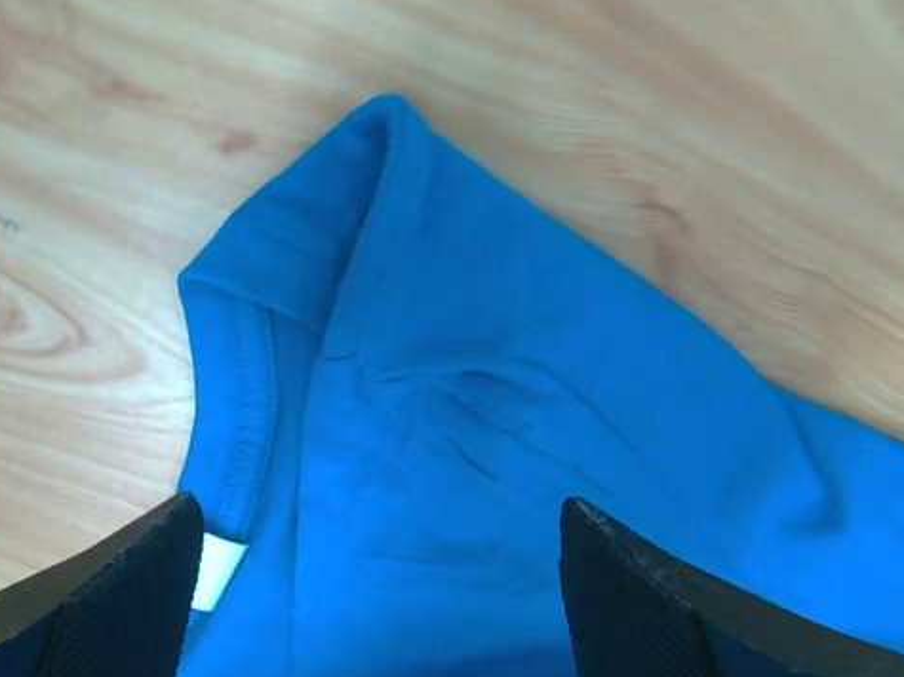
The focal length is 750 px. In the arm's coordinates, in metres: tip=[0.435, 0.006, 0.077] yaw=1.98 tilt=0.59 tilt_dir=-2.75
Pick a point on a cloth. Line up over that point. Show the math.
Cloth: at (429, 364)
Going straight down, the gripper lands at: (377, 434)
Offset right in the picture ~ 0.013 m
Offset up in the picture ~ 0.020 m
Picture right, in the arm's axes = (cos(yaw), sin(yaw)) = (cos(1.98), sin(1.98)) = (-0.398, 0.917)
Picture up, in the arm's axes = (-sin(yaw), cos(yaw)) = (-0.917, -0.398)
Move = offset right * picture right + offset up * picture up = 0.013 * (-0.398, 0.917) + 0.020 * (-0.917, -0.398) = (-0.024, 0.004) m
New position = tip + move = (0.435, 0.006) + (-0.024, 0.004) = (0.411, 0.010) m
Distance to move = sqrt((-0.024)**2 + 0.004**2) = 0.024 m
Lined up to begin with (within 0.02 m)? 0.024 >= 0.02, so no
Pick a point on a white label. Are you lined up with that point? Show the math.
White label: at (221, 554)
Going straight down, the gripper lands at: (377, 434)
Offset right in the picture ~ -0.045 m
Offset up in the picture ~ -0.037 m
Picture right, in the arm's axes = (cos(yaw), sin(yaw)) = (cos(1.98), sin(1.98)) = (-0.398, 0.917)
Picture up, in the arm's axes = (-sin(yaw), cos(yaw)) = (-0.917, -0.398)
Move = offset right * picture right + offset up * picture up = -0.045 * (-0.398, 0.917) + (-0.037) * (-0.917, -0.398) = (0.052, -0.027) m
New position = tip + move = (0.435, 0.006) + (0.052, -0.027) = (0.487, -0.021) m
Distance to move = sqrt(0.052**2 + (-0.027)**2) = 0.059 m
Lined up (within 0.02 m)? 0.059 >= 0.02, so no
